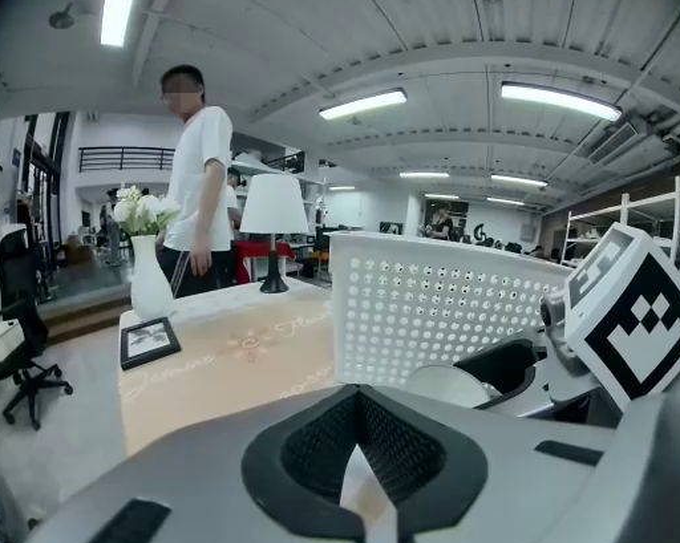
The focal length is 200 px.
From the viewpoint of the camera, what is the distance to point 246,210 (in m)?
0.55

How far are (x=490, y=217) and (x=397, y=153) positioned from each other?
9.447 feet

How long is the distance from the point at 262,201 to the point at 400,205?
455.6 centimetres

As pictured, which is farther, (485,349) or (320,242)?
(320,242)

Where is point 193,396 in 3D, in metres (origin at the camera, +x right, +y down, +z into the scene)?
(-0.205, 0.166, 0.214)

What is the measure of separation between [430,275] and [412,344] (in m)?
0.09

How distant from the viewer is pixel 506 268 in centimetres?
18.2

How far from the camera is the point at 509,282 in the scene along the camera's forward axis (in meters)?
0.18

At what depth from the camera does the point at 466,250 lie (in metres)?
0.19

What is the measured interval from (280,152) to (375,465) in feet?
17.98

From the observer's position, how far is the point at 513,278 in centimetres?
18.3

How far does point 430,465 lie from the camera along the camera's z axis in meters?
0.04

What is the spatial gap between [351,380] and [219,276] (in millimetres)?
2122

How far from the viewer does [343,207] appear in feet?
16.56

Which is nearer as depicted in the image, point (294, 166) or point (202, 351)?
point (202, 351)

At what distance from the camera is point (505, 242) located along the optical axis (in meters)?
4.24

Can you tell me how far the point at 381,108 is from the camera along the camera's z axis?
2488mm

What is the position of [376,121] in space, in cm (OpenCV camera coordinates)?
(56.5, -250.1, 290.7)

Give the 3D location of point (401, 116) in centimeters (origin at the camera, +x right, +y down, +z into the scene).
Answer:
(90.6, -242.0, 262.2)

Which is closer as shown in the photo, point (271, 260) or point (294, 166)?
point (271, 260)

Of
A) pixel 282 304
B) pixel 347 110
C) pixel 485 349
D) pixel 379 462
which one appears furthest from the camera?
pixel 347 110

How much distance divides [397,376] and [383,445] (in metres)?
0.20

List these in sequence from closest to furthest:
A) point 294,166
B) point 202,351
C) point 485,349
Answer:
1. point 485,349
2. point 202,351
3. point 294,166
